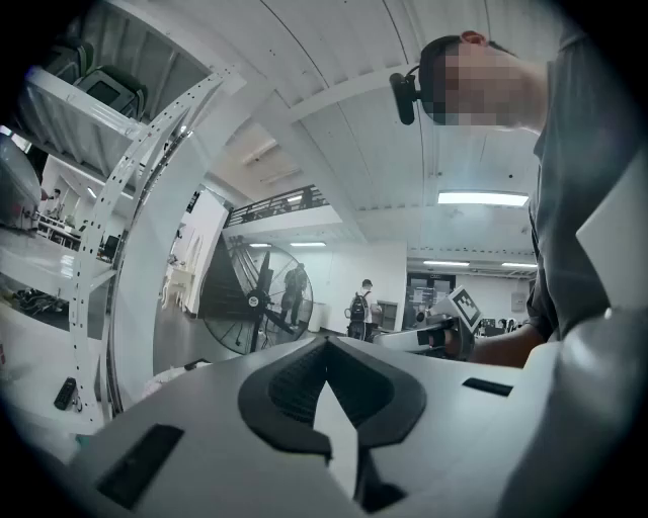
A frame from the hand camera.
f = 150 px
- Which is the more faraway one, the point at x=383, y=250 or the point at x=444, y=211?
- The point at x=383, y=250
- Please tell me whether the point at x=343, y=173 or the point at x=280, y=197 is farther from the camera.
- The point at x=280, y=197
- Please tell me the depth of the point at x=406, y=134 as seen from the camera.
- 4.0 ft
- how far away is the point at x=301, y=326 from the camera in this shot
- 3.3 ft
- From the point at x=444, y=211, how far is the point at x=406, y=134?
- 5.2 ft
